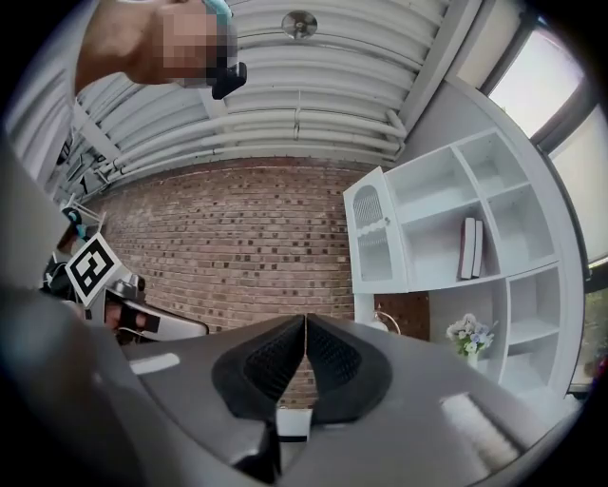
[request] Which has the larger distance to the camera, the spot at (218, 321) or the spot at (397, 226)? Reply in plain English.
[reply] Depth comparison of the spot at (218, 321) and the spot at (397, 226): the farther is the spot at (218, 321).
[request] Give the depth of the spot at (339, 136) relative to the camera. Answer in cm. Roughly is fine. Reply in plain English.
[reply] The spot at (339, 136) has a depth from the camera of 107 centimeters.
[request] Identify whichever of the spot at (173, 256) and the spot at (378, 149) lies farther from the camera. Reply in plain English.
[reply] Ranking the spot at (173, 256) and the spot at (378, 149) by depth, the farther comes out as the spot at (378, 149).
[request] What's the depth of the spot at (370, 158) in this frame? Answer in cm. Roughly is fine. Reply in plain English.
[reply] The range from the camera to the spot at (370, 158) is 136 centimeters.
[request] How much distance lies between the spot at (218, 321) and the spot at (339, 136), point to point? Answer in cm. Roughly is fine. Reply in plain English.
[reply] The Euclidean distance from the spot at (218, 321) to the spot at (339, 136) measures 176 centimeters.
